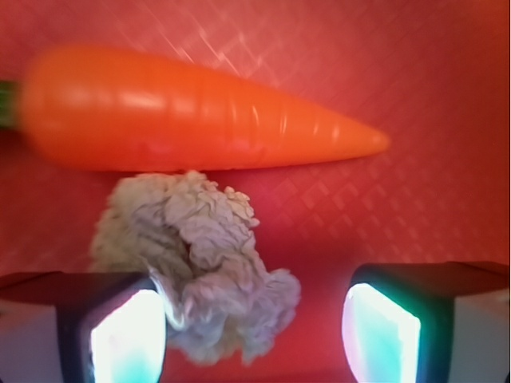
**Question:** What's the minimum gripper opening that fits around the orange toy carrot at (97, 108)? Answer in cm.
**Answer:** Just about 2.4 cm.

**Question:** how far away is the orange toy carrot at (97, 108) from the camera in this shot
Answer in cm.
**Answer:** I'd say 5.3 cm.

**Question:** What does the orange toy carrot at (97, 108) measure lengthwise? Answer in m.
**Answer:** I make the orange toy carrot at (97, 108) about 0.098 m.

